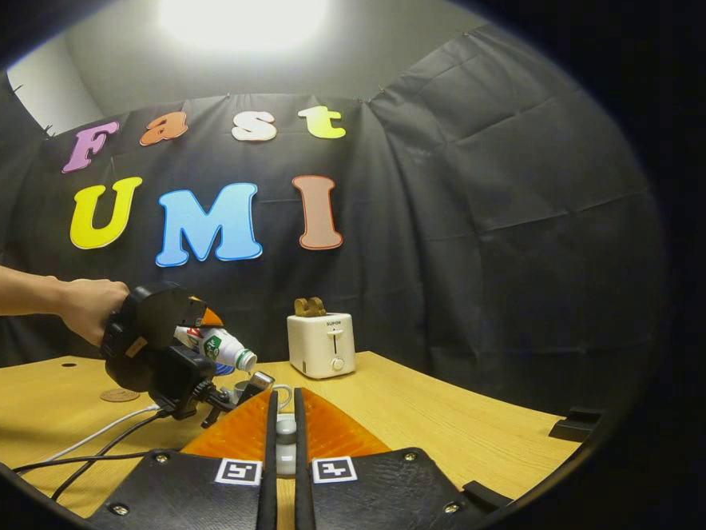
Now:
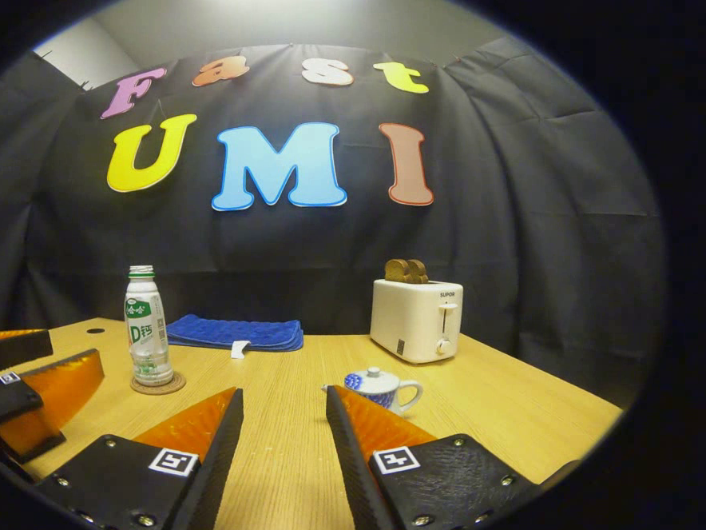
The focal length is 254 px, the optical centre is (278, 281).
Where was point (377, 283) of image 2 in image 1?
[289, 319]
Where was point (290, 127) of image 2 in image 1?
[217, 188]
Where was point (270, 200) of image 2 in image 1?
[201, 256]
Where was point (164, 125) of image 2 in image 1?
[116, 186]
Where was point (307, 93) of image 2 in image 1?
[234, 152]
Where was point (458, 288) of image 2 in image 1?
[346, 317]
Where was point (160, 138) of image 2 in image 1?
[113, 200]
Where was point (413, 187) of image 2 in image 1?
[321, 233]
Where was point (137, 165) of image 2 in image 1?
[95, 224]
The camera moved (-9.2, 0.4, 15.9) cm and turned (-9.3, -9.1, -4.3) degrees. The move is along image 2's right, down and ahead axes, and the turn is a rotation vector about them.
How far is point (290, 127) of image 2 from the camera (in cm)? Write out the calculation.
In image 1: (217, 188)
Lens distortion: too large to triangulate
Depth ≈ 64.1 cm
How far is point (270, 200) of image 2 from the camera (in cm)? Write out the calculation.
In image 1: (201, 256)
Lens distortion: too large to triangulate
Depth ≈ 64.3 cm
